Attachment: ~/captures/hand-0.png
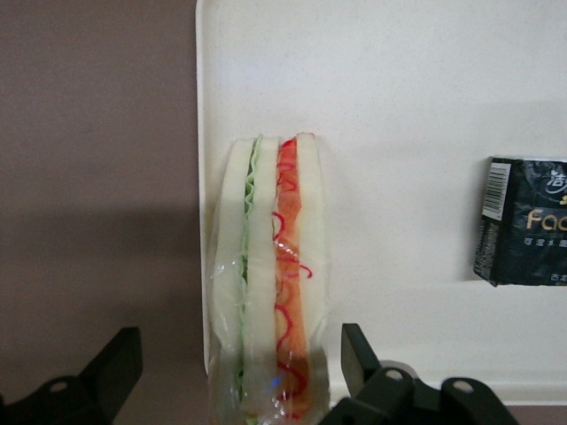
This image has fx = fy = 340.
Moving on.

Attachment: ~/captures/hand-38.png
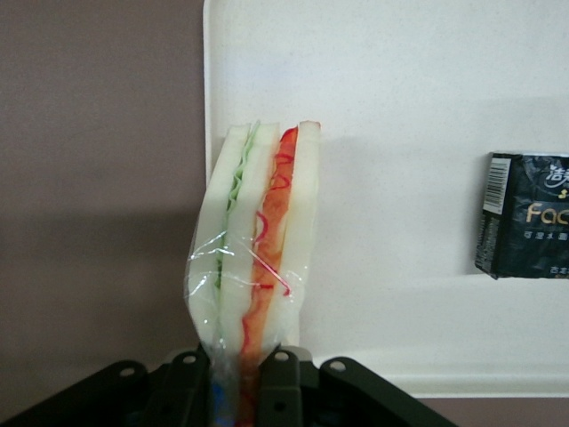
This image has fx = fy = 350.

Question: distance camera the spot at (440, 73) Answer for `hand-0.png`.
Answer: 195 mm.

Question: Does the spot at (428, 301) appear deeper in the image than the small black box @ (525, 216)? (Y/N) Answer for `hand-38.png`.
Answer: Y.

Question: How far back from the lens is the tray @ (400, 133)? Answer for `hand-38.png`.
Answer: 207 mm.

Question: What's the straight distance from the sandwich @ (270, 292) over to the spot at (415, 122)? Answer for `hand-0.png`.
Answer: 134 mm.

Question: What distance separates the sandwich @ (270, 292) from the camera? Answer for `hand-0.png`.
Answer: 139 mm.

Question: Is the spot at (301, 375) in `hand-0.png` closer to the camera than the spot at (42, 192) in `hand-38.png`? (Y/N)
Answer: Y.

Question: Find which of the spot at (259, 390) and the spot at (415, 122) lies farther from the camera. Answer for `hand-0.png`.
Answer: The spot at (415, 122).

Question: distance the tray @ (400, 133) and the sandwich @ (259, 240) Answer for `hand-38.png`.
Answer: 120 mm.

